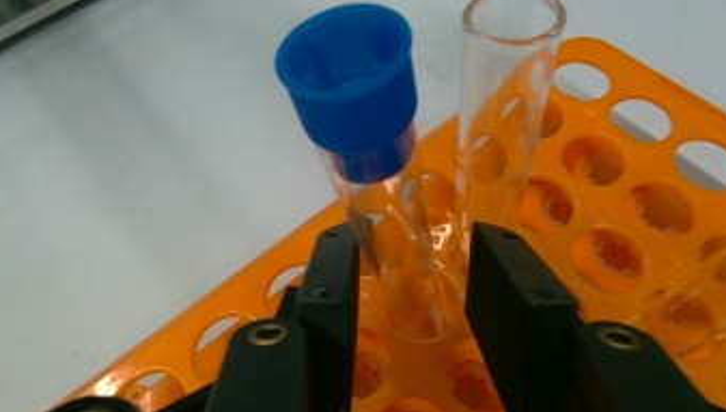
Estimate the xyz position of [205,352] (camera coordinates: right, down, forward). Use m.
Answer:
(-0.040, 0.037, 0.118)

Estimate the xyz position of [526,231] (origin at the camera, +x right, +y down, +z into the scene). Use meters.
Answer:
(0.044, 0.007, 0.126)

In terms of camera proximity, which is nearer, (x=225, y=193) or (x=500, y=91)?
(x=500, y=91)

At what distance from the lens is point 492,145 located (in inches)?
3.53

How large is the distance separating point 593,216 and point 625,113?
0.100 meters

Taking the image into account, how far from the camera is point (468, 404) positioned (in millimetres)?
107

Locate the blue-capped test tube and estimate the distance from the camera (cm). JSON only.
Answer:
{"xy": [369, 182], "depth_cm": 5.5}

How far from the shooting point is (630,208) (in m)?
0.128

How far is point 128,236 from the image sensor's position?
0.635ft

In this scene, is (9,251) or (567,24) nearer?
(9,251)

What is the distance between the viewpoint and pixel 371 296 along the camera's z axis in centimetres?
12.1

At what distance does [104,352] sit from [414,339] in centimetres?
12.2

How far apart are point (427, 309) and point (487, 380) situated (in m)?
0.023

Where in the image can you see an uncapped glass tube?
[505, 117]

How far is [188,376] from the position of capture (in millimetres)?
112

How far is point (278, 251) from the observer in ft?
0.426

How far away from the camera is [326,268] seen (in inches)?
3.12

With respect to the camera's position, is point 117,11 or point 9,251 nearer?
point 9,251

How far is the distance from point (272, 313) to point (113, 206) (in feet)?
0.392
